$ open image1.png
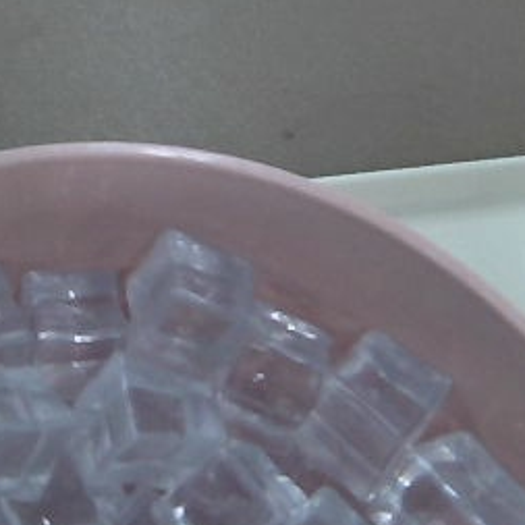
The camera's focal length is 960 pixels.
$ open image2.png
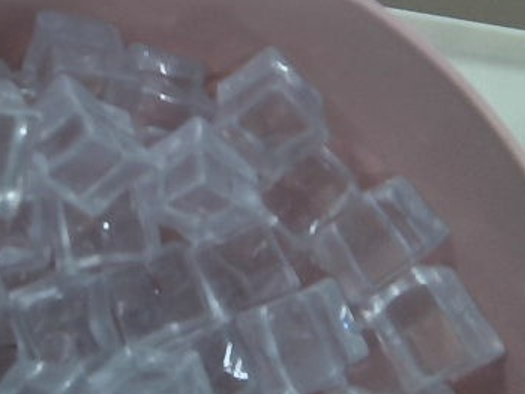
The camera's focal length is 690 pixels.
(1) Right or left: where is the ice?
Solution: right
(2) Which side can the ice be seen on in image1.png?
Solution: right
